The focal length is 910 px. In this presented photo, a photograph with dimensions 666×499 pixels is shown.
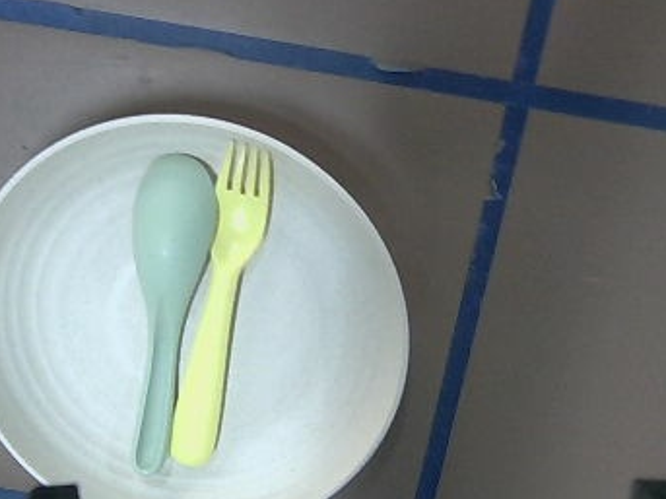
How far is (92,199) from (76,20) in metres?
0.076

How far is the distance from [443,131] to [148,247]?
13.7cm

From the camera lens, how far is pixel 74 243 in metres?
0.407

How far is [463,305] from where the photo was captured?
419 mm

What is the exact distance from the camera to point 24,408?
41.5cm

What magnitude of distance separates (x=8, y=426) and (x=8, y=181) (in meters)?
0.112

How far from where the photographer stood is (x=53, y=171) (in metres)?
0.380

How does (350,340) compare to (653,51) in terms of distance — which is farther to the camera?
(350,340)

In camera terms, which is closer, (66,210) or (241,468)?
(66,210)

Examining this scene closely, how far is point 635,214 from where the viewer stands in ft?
1.329

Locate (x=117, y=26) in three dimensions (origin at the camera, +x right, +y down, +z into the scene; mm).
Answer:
(-91, -95, 384)

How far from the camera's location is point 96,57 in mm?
388

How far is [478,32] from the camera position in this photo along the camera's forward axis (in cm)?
38.3

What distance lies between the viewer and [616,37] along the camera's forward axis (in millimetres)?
383

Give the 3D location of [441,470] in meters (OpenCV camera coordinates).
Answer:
(0.053, 0.108, 0.444)

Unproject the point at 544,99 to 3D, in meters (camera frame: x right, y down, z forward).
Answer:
(0.089, -0.063, 0.391)

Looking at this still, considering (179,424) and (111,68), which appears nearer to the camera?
(111,68)

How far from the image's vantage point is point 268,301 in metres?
0.420

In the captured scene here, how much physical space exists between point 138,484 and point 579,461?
0.699 feet

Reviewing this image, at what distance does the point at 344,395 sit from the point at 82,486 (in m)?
0.132
